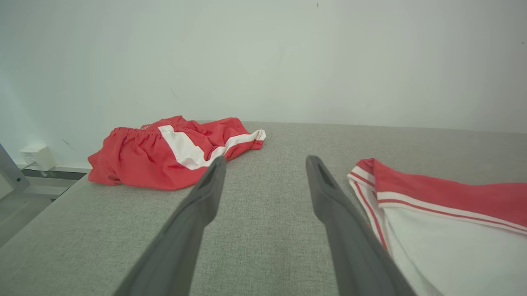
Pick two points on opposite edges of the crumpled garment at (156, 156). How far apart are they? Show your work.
Actual span: about 26.3 cm
Edge pixels: (92, 169), (266, 135)
Apparent span = sqrt((266 - 92)^2 + (169 - 135)^2) = 177 px
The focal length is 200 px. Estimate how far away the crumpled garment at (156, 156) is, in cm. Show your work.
Depth = focal length * actual span / apparent span = 200 * 26.3 / 177 = 29.7 cm
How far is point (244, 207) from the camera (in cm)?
23.4
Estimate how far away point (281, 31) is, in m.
0.512
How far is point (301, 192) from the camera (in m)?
0.251
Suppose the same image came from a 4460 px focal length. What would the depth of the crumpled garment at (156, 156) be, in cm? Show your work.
Depth = focal length * actual span / apparent span = 4460 * 26.3 / 177 = 662.7 cm
